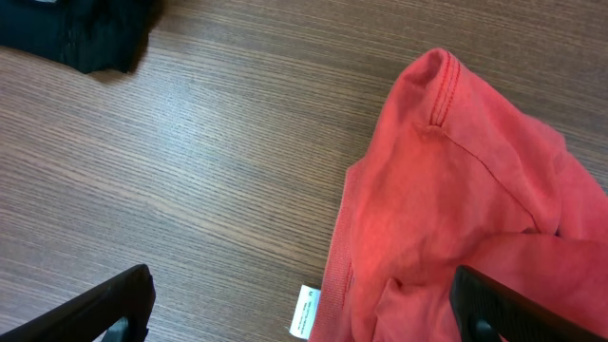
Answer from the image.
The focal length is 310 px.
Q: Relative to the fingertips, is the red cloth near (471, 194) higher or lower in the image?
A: Higher
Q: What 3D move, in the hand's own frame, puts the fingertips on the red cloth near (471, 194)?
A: Right by 10.6 centimeters; down by 2.5 centimeters; forward by 9.7 centimeters
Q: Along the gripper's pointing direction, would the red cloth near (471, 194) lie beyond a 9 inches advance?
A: No
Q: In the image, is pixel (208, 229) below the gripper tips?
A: No
